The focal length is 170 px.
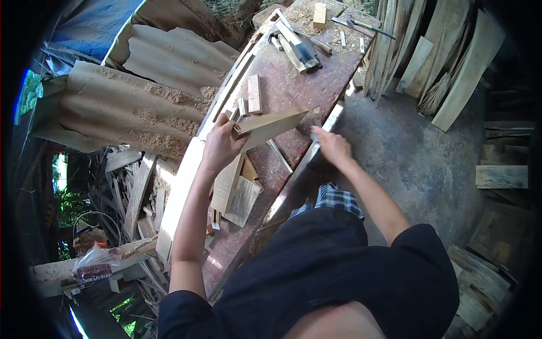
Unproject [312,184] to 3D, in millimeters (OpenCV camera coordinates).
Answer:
(298, 106, 1393)

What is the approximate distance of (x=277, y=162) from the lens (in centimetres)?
70.7

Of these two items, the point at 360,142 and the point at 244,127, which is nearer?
the point at 244,127

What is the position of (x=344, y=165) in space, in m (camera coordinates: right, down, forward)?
(0.172, -0.015, 0.416)

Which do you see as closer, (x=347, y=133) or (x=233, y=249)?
(x=233, y=249)

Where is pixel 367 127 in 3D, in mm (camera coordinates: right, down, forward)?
(690, -329, 1153)

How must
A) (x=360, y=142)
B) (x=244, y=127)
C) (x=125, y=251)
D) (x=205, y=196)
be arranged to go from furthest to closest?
(x=360, y=142) → (x=125, y=251) → (x=244, y=127) → (x=205, y=196)

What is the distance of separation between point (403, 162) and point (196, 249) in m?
1.401

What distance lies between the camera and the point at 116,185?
196.5 centimetres

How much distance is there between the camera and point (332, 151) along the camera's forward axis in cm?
44.6

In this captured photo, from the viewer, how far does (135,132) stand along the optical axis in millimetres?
924

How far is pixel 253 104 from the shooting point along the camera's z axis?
2.233ft

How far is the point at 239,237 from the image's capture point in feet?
2.497

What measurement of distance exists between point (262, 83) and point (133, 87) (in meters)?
0.904

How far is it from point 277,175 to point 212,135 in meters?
0.406

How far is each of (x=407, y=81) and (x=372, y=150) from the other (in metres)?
0.666

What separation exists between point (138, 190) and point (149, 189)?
165 mm

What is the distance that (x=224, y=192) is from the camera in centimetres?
65.6

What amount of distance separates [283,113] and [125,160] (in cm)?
276.7

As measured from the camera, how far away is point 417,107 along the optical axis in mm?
1017

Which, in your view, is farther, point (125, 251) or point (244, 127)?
point (125, 251)

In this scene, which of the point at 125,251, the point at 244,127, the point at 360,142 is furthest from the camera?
the point at 360,142

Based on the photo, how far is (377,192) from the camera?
1.147 ft
